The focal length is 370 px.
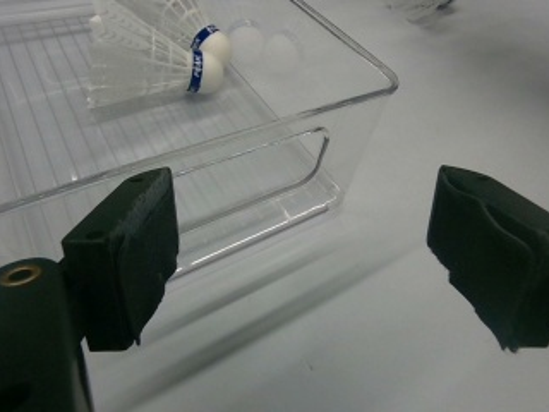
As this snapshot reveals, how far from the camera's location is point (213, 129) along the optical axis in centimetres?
23.2

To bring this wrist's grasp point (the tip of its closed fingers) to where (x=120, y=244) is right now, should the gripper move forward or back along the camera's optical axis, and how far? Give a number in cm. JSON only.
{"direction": "back", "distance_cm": 3.5}

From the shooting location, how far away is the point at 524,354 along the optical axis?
6.59 inches

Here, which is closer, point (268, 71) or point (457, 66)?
point (268, 71)

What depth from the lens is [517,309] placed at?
0.074m

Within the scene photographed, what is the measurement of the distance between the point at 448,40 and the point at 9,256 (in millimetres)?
387

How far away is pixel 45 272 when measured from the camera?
7.1 centimetres

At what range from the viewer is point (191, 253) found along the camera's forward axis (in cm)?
17.7

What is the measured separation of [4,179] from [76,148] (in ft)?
0.124

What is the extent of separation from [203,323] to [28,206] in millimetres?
88

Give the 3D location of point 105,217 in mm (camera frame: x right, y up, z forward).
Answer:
(-35, -2, 77)

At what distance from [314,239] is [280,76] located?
14.4 centimetres

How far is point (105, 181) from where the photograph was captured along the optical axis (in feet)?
0.301

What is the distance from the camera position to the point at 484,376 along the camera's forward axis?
0.159 metres

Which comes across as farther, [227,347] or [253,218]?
[253,218]

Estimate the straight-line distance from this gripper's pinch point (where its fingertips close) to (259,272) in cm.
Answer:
7.9

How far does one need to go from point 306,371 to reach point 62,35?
0.289 meters

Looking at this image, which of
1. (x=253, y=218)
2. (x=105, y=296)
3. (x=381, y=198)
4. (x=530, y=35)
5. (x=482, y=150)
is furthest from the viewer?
(x=530, y=35)

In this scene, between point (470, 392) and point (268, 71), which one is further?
point (268, 71)

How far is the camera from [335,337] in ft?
0.530

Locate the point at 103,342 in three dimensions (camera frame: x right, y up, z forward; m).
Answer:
(-0.035, -0.028, 0.076)

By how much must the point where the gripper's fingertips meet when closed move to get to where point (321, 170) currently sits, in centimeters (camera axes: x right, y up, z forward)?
(1.5, 1.1, 6.0)

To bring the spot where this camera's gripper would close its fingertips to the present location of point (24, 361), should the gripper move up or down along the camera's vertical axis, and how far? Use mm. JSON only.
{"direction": "down", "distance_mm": 27}

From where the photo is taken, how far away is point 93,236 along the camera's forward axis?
72mm

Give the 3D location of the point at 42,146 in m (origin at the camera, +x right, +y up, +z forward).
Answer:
(-0.128, 0.033, 0.206)

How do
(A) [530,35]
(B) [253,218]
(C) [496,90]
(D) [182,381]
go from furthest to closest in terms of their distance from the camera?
(A) [530,35] → (C) [496,90] → (B) [253,218] → (D) [182,381]

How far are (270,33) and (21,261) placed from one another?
0.661ft
